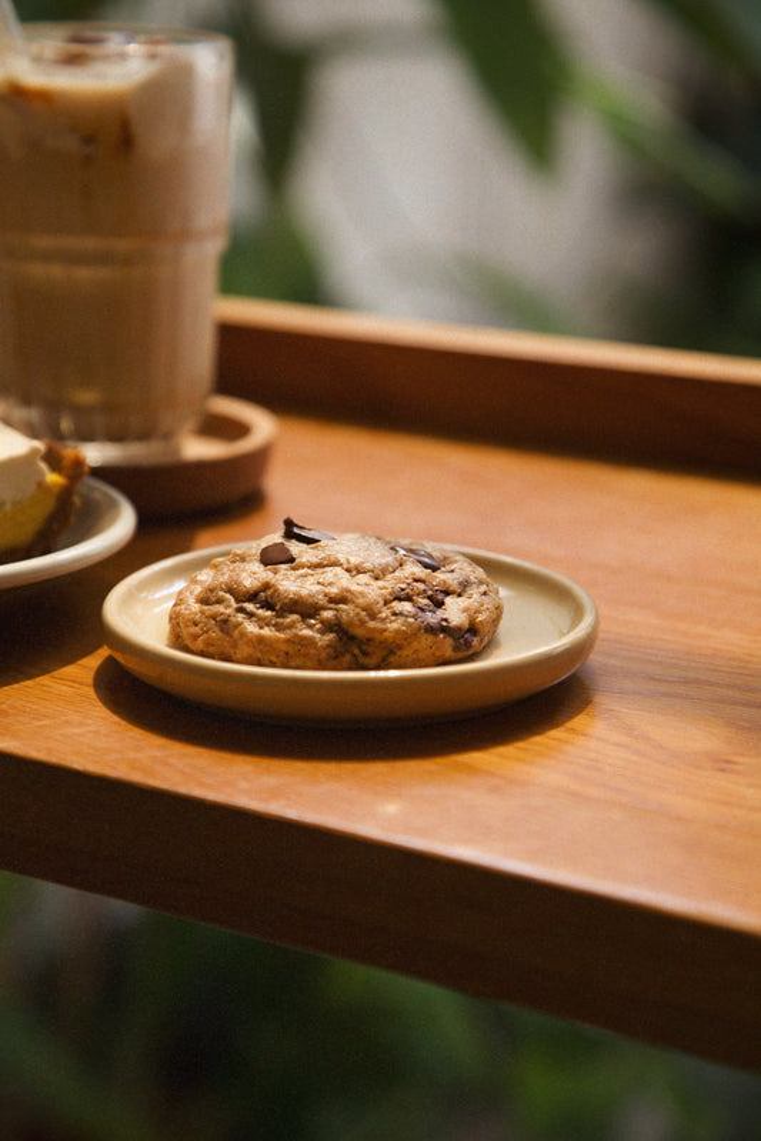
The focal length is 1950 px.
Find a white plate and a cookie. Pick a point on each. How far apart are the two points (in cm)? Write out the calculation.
White plate: pixel (360, 694), depth ~ 51.3 cm
Cookie: pixel (336, 603), depth ~ 53.9 cm
Gap across the image ~ 2.5 cm
Depth gap = 53.9 - 51.3 = 2.6 cm
Straight-line distance = sqrt(gap across the image**2 + depth gap**2) = sqrt(2.5**2 + 2.6**2) = 3.6 cm
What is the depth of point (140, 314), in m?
0.735
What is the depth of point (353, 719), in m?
0.521
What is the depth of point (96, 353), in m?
0.732
